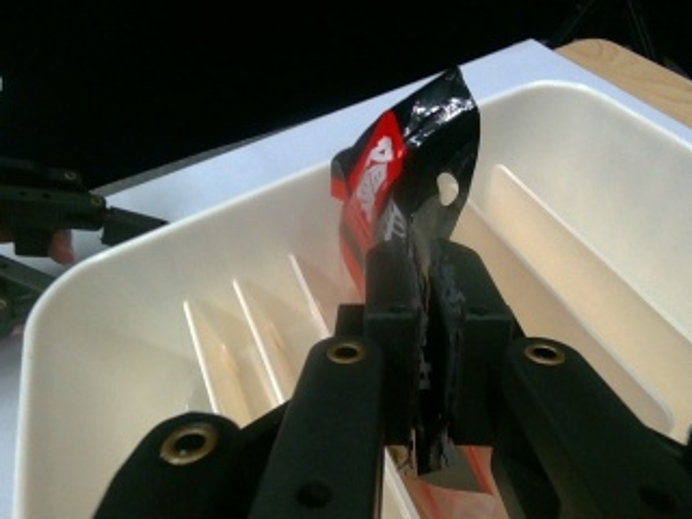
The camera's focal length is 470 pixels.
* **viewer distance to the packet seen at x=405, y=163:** 4.2 inches.
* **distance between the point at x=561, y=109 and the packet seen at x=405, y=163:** 5.3 inches.
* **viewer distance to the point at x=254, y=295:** 8.4 inches.
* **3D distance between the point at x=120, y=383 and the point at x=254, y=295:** 2.5 inches.
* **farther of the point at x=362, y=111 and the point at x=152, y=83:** The point at x=152, y=83.
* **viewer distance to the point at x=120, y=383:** 7.6 inches.
